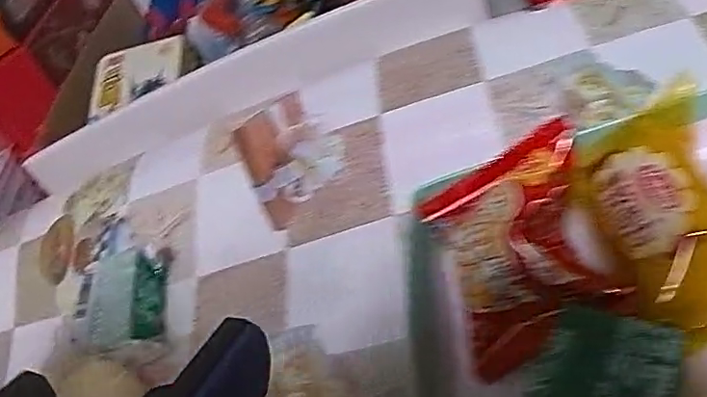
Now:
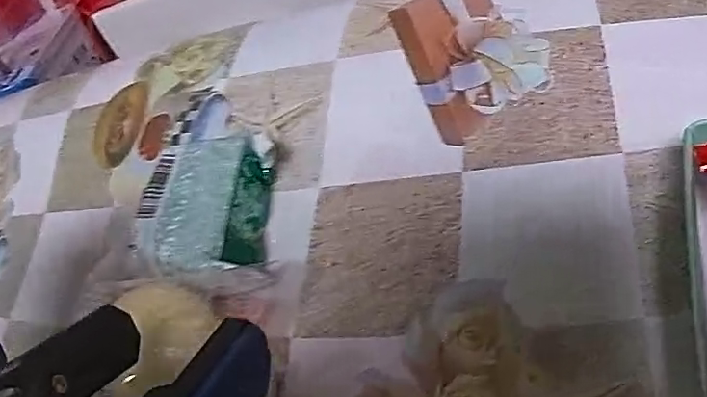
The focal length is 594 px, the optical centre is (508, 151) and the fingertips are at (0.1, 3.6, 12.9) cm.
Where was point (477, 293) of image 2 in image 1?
[297, 336]
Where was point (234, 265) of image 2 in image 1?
[140, 340]
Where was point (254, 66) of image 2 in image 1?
[144, 190]
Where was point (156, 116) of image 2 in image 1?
[81, 240]
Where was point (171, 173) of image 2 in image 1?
[93, 282]
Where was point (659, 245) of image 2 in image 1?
[418, 281]
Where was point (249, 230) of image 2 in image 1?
[151, 315]
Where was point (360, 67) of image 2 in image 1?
[215, 181]
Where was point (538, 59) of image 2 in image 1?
[335, 152]
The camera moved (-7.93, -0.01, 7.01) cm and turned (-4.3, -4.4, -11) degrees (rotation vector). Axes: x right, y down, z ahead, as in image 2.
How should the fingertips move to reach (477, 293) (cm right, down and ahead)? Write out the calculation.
In image 1: (297, 336)
Lens distortion: too large to triangulate
Depth ≈ 19.4 cm
Right of the camera = (x - centre x) × depth / focal length = (477 - 508) × 19.4 / 594 = -1.0 cm
Down from the camera = (y - centre y) × depth / focal length = (293 - 151) × 19.4 / 594 = 4.6 cm
Offset = (right, down, depth) - fingertips = (-1.0, 4.6, 19.4) - (0.1, 3.6, 12.9) = (-1.1, 1.0, 6.5) cm
Would closing now pinch that exact spot? no
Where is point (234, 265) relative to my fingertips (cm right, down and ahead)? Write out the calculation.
In image 1: (140, 340)
Lens distortion: too large to triangulate
Depth ≈ 19.7 cm
Right of the camera ≈ -10.0 cm
Down from the camera ≈ 4.2 cm
Offset = (right, down, depth) - fingertips = (-10.0, 4.2, 19.7) - (0.1, 3.6, 12.9) = (-10.1, 0.6, 6.8) cm
Would closing now pinch that exact spot? no
